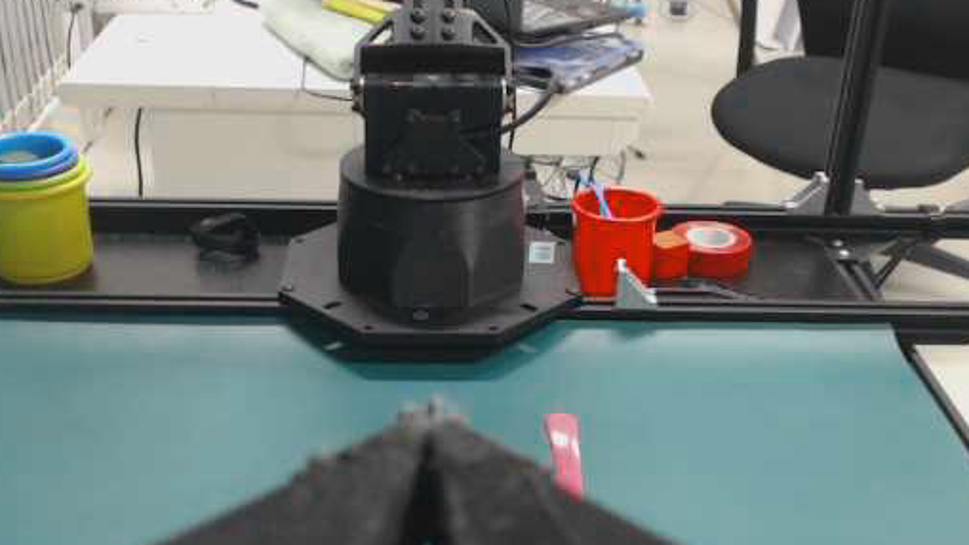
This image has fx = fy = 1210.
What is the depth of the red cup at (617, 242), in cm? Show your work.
True span ≈ 5.7 cm
Opposite edges: (573, 242), (653, 242)
Apparent span = 653 - 573 = 80 px
Depth = focal length · true span / apparent span = 1210 · 5.7 / 80 = 86.2 cm
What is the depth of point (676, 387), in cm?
76.1
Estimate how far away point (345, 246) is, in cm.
80.2
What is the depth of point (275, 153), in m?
1.605
